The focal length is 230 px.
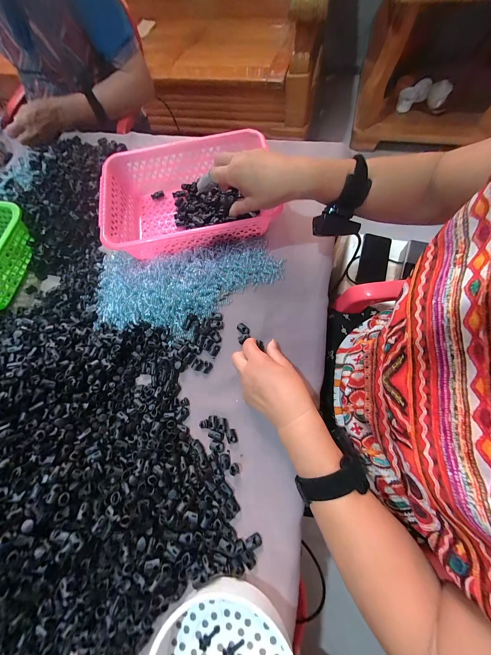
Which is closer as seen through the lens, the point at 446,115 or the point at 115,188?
the point at 115,188

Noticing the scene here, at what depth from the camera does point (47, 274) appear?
1.550 feet

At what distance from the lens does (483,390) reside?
7.63 inches

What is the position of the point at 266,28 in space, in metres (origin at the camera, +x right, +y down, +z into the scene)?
(0.100, -1.460, 1.146)

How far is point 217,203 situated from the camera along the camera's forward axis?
43.8cm

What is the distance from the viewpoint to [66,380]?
340 millimetres

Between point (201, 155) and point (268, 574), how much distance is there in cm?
68.1

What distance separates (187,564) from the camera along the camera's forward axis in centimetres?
28.2

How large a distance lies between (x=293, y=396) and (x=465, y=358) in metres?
0.163

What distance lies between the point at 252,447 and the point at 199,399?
0.106 metres

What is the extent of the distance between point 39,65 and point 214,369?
3.148 ft

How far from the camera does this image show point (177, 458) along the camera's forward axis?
0.318 metres

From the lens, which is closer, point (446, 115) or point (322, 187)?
point (322, 187)

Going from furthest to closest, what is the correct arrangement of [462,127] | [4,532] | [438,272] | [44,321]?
[462,127] > [44,321] > [4,532] > [438,272]

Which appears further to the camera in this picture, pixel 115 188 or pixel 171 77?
pixel 171 77

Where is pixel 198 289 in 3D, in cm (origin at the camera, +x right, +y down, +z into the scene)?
(-8.2, -6.5, 40.2)

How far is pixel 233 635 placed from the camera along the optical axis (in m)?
0.273

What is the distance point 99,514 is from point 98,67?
40.17 inches

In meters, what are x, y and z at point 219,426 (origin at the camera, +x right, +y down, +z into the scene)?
(-0.039, 0.147, 0.339)

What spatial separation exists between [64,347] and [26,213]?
12.19 inches

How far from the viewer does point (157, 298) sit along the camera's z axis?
0.391 metres

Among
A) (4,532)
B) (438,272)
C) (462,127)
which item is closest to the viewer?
(438,272)

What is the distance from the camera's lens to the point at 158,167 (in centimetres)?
46.9
